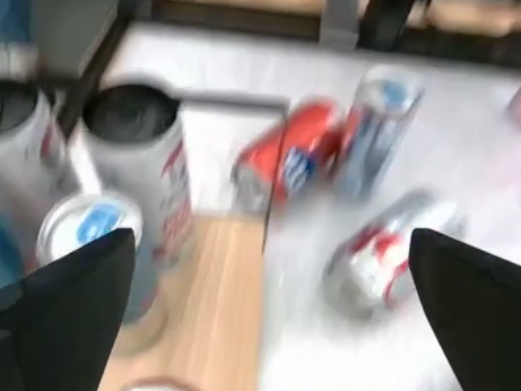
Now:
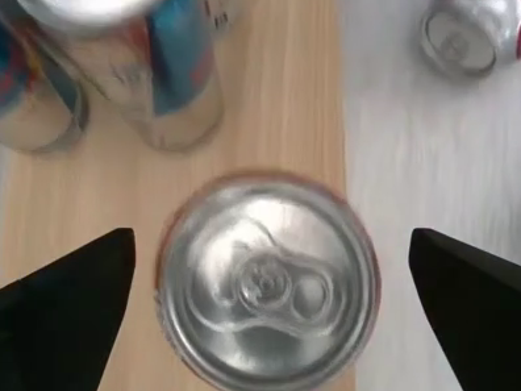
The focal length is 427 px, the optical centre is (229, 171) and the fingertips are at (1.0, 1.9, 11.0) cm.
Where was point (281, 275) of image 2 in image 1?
out of view
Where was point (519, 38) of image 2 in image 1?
[385, 296]
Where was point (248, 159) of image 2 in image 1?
[178, 373]
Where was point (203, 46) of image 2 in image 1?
[152, 282]
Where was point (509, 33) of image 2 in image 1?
[379, 291]
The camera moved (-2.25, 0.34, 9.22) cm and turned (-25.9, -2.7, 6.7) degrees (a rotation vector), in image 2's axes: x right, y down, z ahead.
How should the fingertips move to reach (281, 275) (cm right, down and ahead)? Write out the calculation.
In image 1: out of view, so can't triangulate
Depth by eye ≈ 11.2 cm
Right of the camera = (x - centre x) * depth / focal length = (281 - 229) * 11.2 / 427 = 1.4 cm
Down from the camera = (y - centre y) * depth / focal length = (275 - 171) * 11.2 / 427 = 2.7 cm
From the fingertips = (right, down, depth) - fingertips = (1.4, 2.7, 11.2) - (1.0, 1.9, 11.0) = (0.4, 0.8, 0.2) cm
Would closing now pinch that exact spot? yes
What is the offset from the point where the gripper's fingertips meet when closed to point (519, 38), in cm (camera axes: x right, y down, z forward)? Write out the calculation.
In image 1: (385, 296)
Lens distortion: small
Without the rotation = (385, 296) rotated by (25.9, 2.7, -6.7) degrees = (408, 79)
Parallax in x = 408 - 519 = -111 px
Pixels from centre = 408 - 229 = 179 px
Depth = (focal length * move right - pixels from centre * move ahead) / parallax = (427 * (-2.25) - 179 * 9.22) / (-111) = (-960.75 - 1650.38) / (-111) = -2611.13 / (-111) = 23.5 cm
Right of the camera ≈ 16.1 cm
Down from the camera ≈ -7.4 cm
From the fingertips = (right, down, depth) - fingertips = (16.1, -7.4, 23.5) - (1.0, 1.9, 11.0) = (15.1, -9.3, 12.5) cm
Would closing now pinch that exact spot? no
